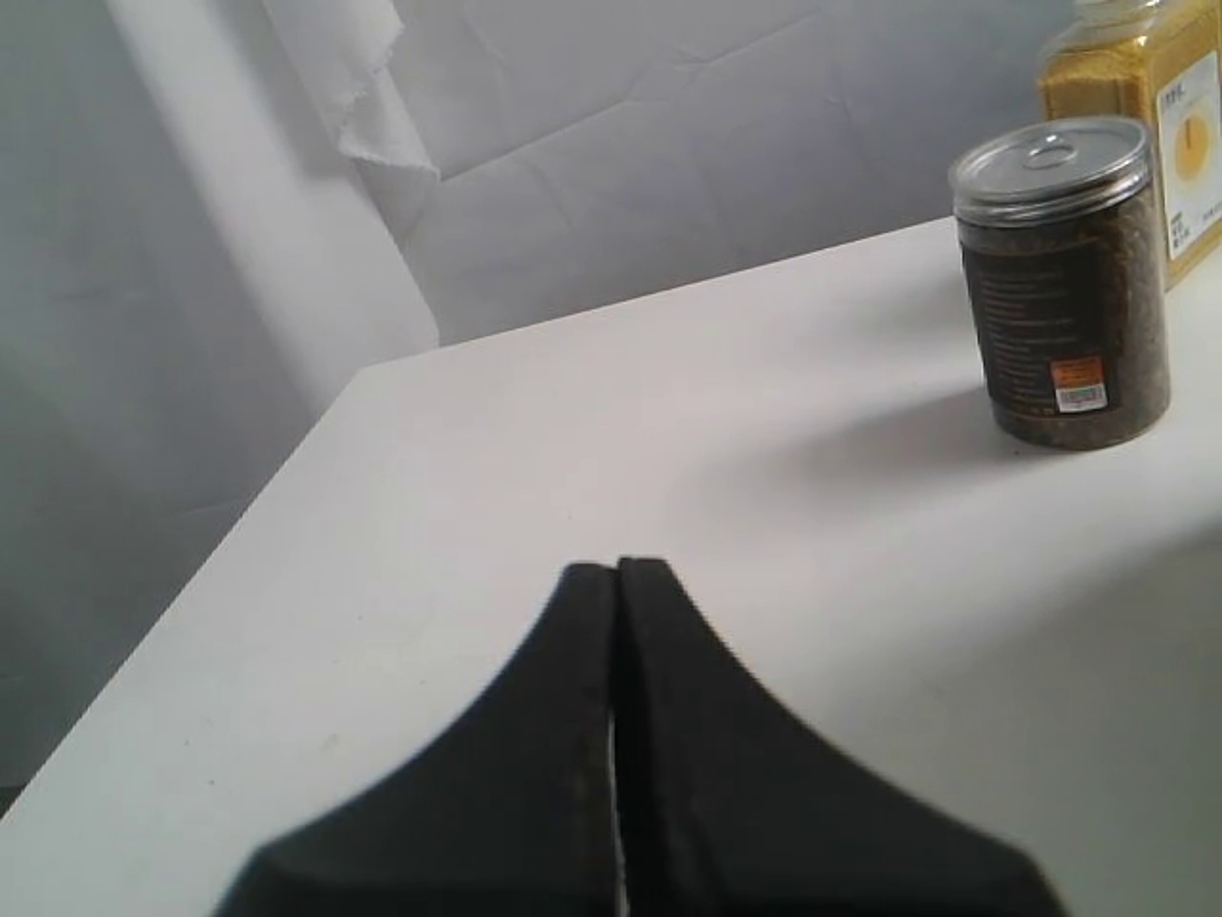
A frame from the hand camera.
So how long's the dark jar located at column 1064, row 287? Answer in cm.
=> Somewhere around 13.4 cm.
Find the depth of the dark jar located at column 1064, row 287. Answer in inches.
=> 14.0 in or so.
